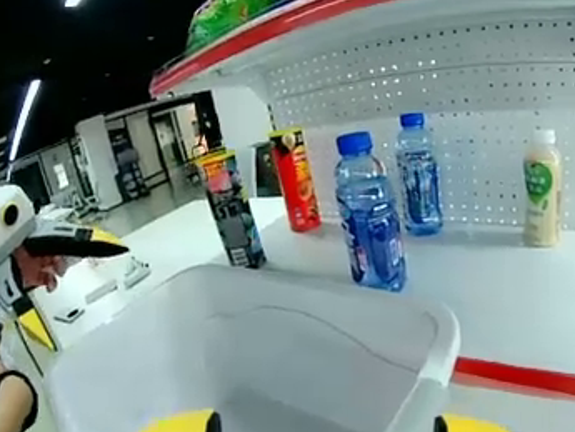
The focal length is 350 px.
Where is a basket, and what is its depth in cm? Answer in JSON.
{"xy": [324, 376], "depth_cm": 42.8}
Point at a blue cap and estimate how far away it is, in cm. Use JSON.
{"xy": [350, 142], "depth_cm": 37.7}
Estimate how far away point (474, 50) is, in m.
0.48
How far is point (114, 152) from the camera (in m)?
5.84
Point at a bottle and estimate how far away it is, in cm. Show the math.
Location: (365, 200)
Opposite edges: (342, 217), (394, 207)
Apparent size = sqrt((394 - 342)^2 + (217 - 207)^2) = 53 px
True size: about 6.2 cm
Depth = focal length * true size / apparent size = 350 * 6.2 / 53 = 40.9 cm
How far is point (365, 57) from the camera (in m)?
0.59
